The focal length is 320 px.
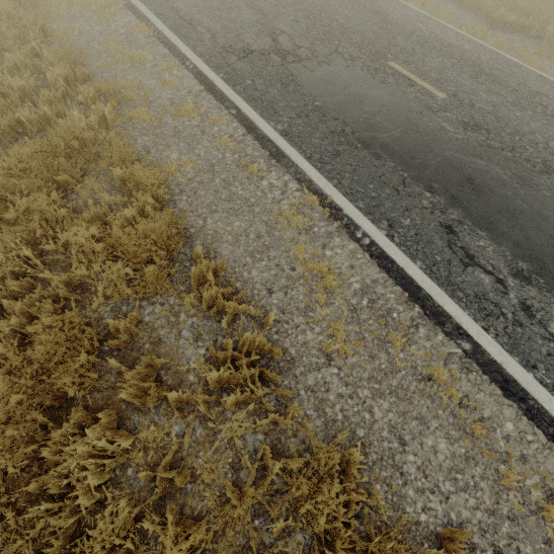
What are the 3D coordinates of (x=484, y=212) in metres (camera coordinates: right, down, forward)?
(2.97, -0.94, 4.76)

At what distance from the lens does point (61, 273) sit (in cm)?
339

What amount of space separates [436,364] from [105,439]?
3.33m

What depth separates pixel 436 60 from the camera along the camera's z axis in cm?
722

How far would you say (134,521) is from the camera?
2.71m

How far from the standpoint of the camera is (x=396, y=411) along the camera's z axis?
11.1 ft

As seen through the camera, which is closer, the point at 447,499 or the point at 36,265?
the point at 447,499

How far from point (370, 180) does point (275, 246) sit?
1865 millimetres

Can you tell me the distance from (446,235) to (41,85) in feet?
23.3

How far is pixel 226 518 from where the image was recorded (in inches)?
100

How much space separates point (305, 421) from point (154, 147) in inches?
174

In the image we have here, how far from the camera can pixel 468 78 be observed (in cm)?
692

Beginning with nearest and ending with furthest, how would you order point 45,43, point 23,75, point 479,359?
point 479,359, point 23,75, point 45,43

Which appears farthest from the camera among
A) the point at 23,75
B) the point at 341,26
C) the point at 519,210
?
the point at 341,26

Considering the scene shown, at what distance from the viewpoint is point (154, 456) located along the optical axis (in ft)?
9.54

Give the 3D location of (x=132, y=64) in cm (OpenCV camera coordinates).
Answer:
(-280, -412, 594)

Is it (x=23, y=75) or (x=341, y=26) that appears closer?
(x=23, y=75)

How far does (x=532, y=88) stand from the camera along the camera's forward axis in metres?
7.14

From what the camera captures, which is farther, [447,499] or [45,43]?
[45,43]

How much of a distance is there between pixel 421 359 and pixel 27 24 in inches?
351

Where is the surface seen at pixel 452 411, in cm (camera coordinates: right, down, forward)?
(177, 136, 346)

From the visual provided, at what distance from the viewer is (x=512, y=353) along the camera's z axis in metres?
3.71

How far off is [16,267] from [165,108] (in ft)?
11.4
